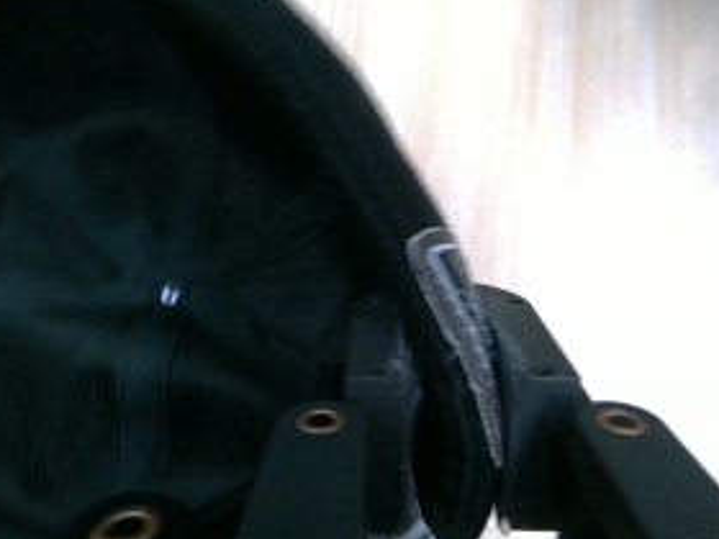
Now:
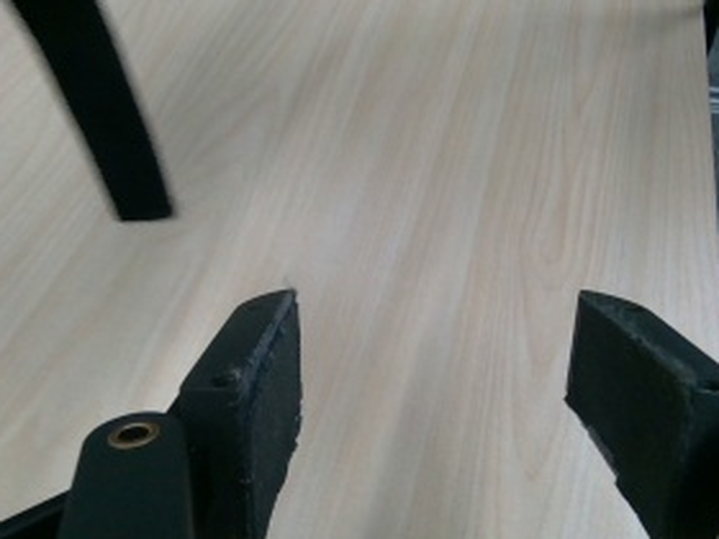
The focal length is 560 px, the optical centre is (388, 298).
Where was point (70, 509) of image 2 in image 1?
on the gripper
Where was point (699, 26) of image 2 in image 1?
out of view
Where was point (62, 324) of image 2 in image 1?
out of view
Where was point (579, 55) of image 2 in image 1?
out of view
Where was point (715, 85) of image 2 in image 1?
out of view
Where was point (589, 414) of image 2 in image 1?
on the gripper
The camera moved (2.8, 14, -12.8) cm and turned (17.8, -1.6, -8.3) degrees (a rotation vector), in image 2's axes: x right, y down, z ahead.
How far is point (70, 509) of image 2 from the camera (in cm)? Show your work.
Match in image 1: it moves with the camera, so can't triangulate
Depth ≈ 5.7 cm
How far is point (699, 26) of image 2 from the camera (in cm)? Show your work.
Match in image 1: out of view, so can't triangulate
Depth ≈ 33.7 cm
